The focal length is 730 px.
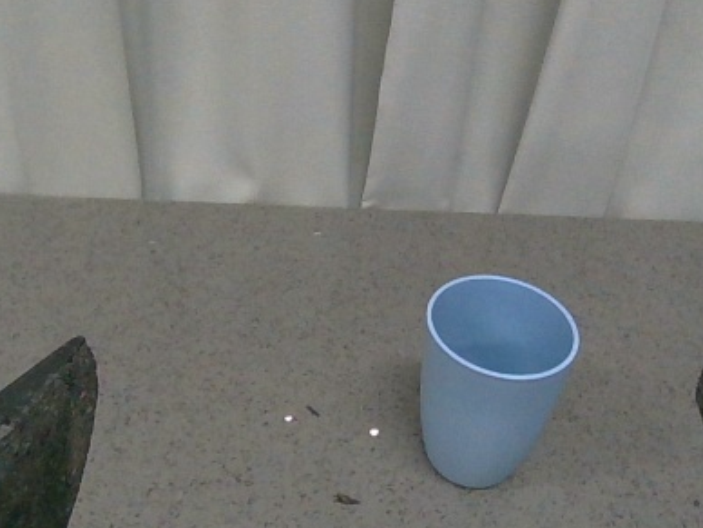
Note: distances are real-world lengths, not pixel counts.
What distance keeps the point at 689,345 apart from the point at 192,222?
0.406 metres

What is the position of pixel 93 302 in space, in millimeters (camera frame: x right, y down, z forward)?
(-190, 28, 526)

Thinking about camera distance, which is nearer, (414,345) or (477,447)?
(477,447)

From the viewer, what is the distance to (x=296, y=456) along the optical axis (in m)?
0.428

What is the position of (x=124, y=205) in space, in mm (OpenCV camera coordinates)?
(-202, -52, 634)

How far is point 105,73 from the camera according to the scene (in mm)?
575

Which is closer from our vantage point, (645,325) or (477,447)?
(477,447)

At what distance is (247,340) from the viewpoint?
50.6 centimetres

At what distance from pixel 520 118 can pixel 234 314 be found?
300mm

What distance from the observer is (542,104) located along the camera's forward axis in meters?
0.595

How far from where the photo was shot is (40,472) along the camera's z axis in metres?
0.083

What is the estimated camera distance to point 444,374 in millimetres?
369

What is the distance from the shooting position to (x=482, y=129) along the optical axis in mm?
630

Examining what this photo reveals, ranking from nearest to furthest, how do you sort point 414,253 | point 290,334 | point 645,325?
point 290,334
point 645,325
point 414,253

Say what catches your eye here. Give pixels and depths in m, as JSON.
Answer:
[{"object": "blue cup", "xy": [495, 378], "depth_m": 0.350}]

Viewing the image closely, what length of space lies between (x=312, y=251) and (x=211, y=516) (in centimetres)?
25.9

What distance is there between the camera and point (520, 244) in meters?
0.638

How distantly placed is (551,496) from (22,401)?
391 millimetres
